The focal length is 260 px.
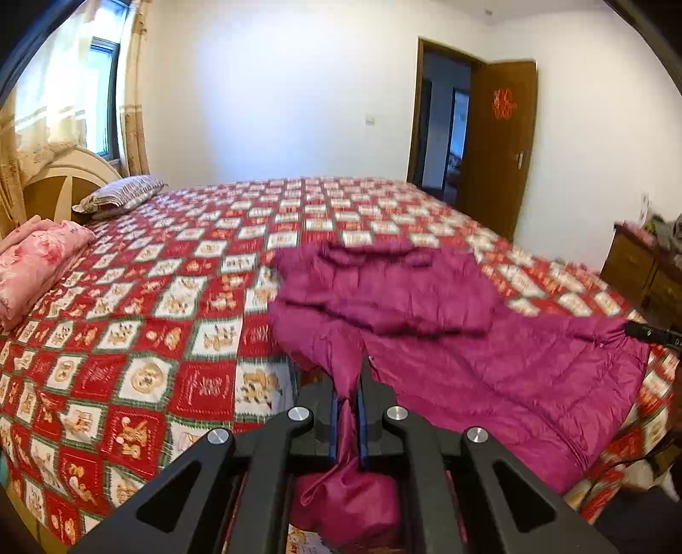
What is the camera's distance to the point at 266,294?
456 mm

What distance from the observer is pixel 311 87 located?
1.783 metres

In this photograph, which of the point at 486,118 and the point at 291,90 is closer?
the point at 291,90

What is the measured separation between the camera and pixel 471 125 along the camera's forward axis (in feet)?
7.516

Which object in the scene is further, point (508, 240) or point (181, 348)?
point (508, 240)

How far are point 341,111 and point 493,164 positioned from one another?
63.50 inches

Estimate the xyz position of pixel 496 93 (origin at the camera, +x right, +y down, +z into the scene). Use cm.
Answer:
(155.6, -204.4, 173.9)

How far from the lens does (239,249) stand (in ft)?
2.005

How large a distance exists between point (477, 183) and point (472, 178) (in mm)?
116

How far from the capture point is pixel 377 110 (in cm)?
201.7

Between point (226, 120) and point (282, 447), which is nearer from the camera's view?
point (282, 447)

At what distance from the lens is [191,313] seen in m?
0.393

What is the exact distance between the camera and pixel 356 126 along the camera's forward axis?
207.6 cm

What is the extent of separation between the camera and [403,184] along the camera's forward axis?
4.660ft

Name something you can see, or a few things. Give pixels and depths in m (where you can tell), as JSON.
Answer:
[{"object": "striped pillow", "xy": [124, 191]}, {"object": "folded pink blanket", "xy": [34, 264]}, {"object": "open brown door", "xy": [499, 141], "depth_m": 1.972}, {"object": "wooden cabinet", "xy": [639, 264]}, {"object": "large magenta puffer jacket", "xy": [447, 341]}]

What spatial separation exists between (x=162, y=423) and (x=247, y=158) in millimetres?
2347

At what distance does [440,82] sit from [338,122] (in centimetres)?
279.1

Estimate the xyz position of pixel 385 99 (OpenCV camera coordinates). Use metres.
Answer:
(0.390, -1.829, 1.960)
